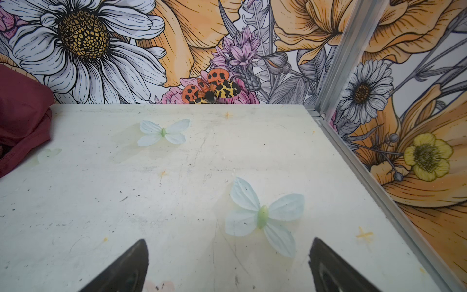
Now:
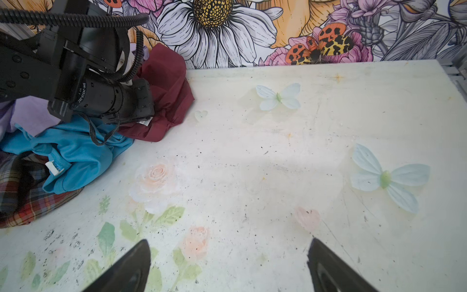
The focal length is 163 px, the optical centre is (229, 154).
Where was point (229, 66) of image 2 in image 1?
[121, 102]
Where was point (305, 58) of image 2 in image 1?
[201, 99]
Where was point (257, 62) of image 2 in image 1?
[153, 100]
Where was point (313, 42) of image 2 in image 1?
[204, 84]
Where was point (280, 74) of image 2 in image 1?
[172, 110]
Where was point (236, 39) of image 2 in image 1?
[123, 74]
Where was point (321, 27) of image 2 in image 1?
[207, 71]
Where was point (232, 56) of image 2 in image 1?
[123, 93]
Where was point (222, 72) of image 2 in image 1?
[106, 107]
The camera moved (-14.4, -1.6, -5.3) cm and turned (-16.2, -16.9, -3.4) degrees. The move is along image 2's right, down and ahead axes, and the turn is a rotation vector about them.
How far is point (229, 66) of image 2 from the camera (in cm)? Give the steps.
In image 1: (121, 102)
Lens distortion: small, but non-square pixels can throw off triangulation
Depth by eye ≈ 49.7 cm
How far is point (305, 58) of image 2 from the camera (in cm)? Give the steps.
In image 1: (201, 99)
Lens distortion: small, but non-square pixels can throw off triangulation
Depth by eye ≈ 44.0 cm
